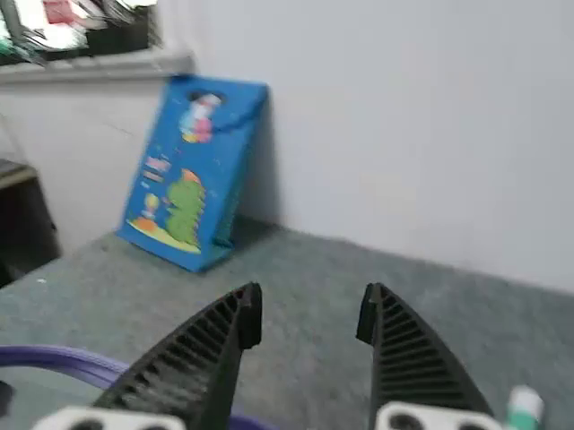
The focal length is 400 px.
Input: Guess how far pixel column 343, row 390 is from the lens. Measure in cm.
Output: 35.0cm
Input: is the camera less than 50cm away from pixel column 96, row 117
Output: No
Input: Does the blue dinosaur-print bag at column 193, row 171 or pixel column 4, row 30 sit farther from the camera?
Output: Pixel column 4, row 30
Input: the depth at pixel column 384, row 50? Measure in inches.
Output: 16.8in
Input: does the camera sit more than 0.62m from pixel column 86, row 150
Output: Yes
